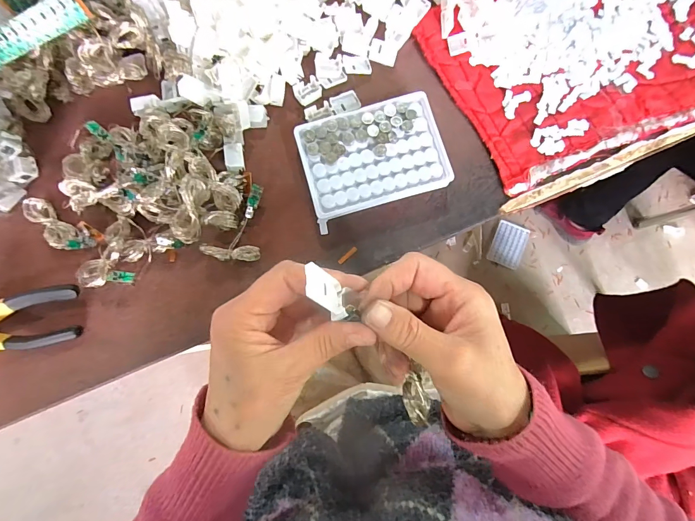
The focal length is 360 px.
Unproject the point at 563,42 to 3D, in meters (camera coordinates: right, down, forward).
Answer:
(0.220, -0.221, 0.357)

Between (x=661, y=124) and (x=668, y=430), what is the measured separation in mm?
357

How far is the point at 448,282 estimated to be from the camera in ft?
0.663

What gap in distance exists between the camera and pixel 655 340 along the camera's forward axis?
488mm

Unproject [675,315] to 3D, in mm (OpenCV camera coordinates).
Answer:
(484, 81, 497)

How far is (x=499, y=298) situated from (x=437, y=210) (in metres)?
0.748

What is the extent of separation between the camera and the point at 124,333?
352mm

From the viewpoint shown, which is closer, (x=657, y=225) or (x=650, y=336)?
(x=650, y=336)

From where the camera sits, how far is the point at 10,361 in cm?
34.4

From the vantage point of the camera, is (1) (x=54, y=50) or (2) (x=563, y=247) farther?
(2) (x=563, y=247)

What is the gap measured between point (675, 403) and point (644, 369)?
0.195 ft

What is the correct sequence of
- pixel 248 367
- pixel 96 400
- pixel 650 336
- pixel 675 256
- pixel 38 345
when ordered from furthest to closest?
pixel 96 400 → pixel 675 256 → pixel 650 336 → pixel 38 345 → pixel 248 367

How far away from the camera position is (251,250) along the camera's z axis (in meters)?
0.341

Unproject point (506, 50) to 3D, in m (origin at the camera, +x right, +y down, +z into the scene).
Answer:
(0.161, -0.211, 0.358)

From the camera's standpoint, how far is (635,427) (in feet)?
1.375

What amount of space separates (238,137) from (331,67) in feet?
0.389

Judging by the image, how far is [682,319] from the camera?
48.7cm

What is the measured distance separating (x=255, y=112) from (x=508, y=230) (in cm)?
90.0

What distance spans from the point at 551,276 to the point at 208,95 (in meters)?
1.000

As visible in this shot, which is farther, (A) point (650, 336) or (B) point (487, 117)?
(A) point (650, 336)

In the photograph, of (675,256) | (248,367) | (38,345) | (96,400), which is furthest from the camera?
(96,400)

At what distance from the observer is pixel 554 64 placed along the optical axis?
1.165 feet

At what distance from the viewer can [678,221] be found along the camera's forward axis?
1.022m
